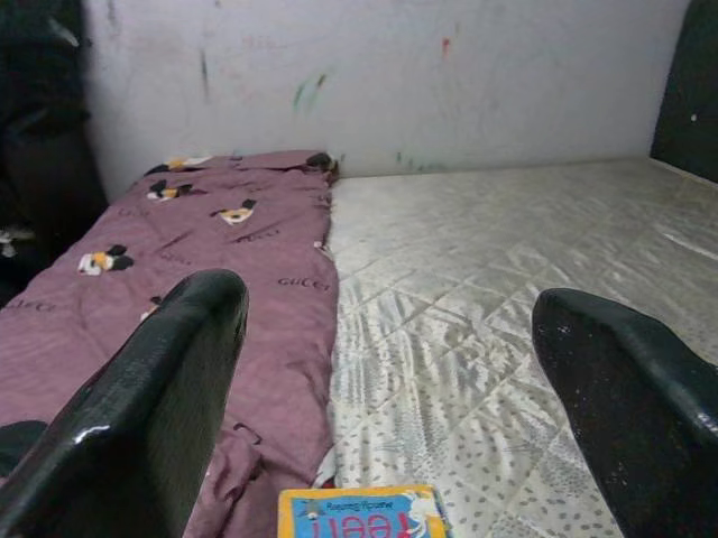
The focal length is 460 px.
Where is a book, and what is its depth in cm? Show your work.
Position in the image: (399, 510)
Endpoints: (279, 511), (441, 511)
Size in the image = 441 - 279 = 162 px
Actual size: about 16.0 cm
Depth = focal length * actual size / size in the image = 460 * 16.0 / 162 = 45.4 cm
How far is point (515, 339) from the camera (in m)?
0.702
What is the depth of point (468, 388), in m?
0.613
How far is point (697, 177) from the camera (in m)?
1.299
